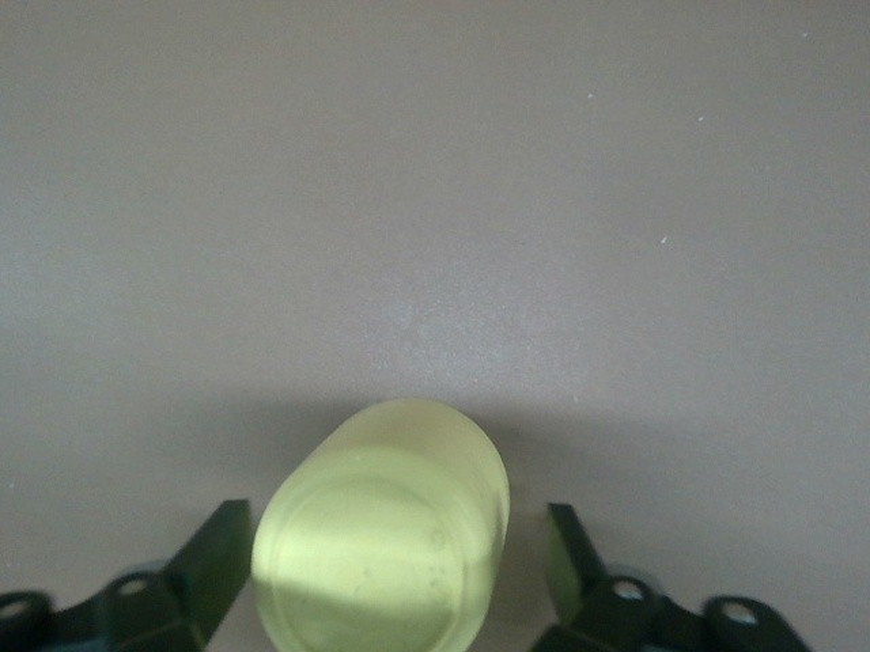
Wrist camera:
How far am I from the yellow cup at column 384, row 537, measured at the fingertips? Answer in a sentence. Answer: The fingertips are 4.9 centimetres from the yellow cup at column 384, row 537.
